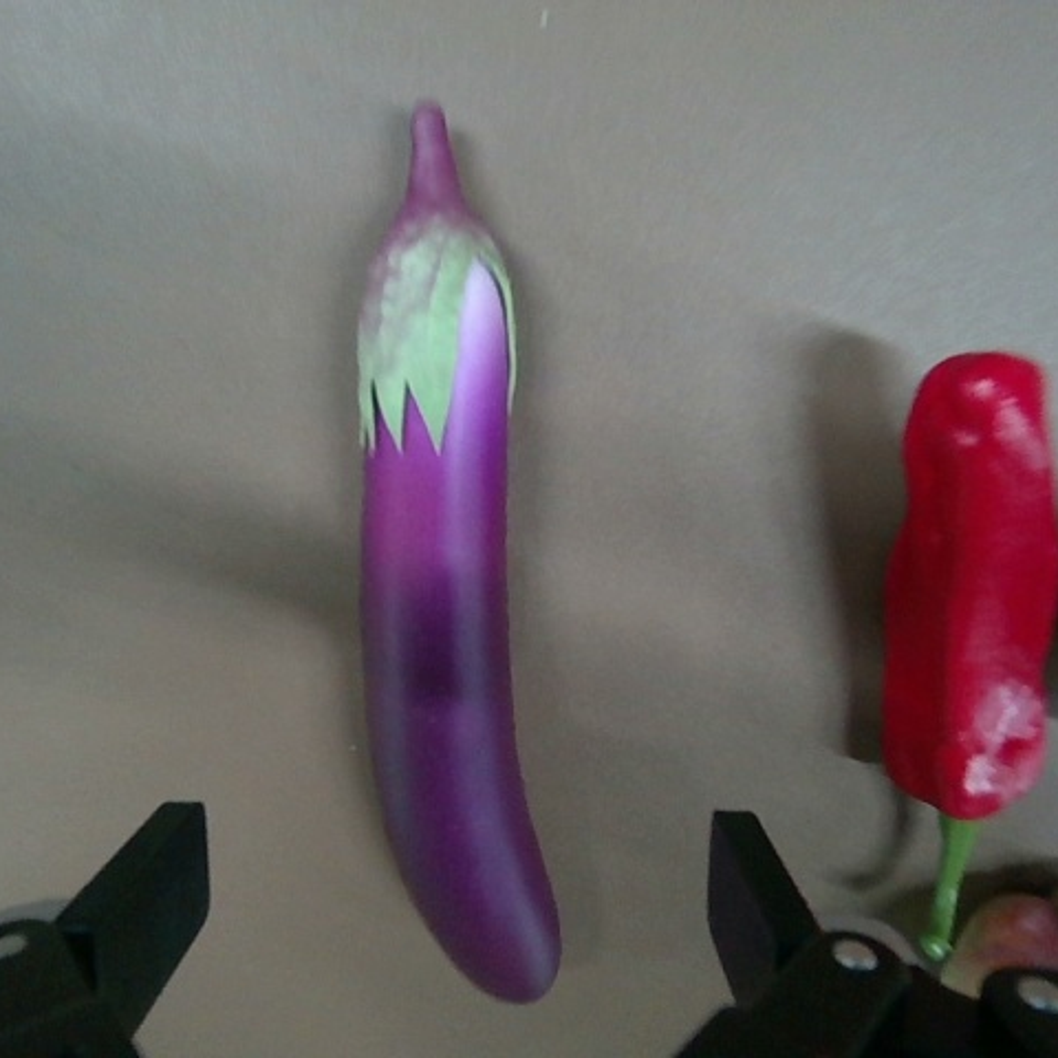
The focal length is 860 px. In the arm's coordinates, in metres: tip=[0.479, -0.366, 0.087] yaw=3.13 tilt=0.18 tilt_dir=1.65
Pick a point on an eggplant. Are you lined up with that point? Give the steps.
Eggplant: at (435, 318)
Spot straight below the gripper: (469, 719)
Offset right in the image ≈ -0.004 m
Offset up in the image ≈ 0.101 m
Image right, in the arm's axes = (cos(yaw), sin(yaw)) = (cos(3.13), sin(3.13)) = (-1.000, 0.012)
Image up, in the arm's axes = (-sin(yaw), cos(yaw)) = (-0.012, -1.000)
Move = offset right × image right + offset up × image up = -0.004 × (-1.000, 0.012) + 0.101 × (-0.012, -1.000) = (0.003, -0.101) m
Target = tip + move = (0.479, -0.366) + (0.003, -0.101) = (0.482, -0.467) m
Distance to move = √(0.003² + (-0.101)²) = 0.101 m
Lined up (within 0.02 m)? 0.101 ≥ 0.02, so no
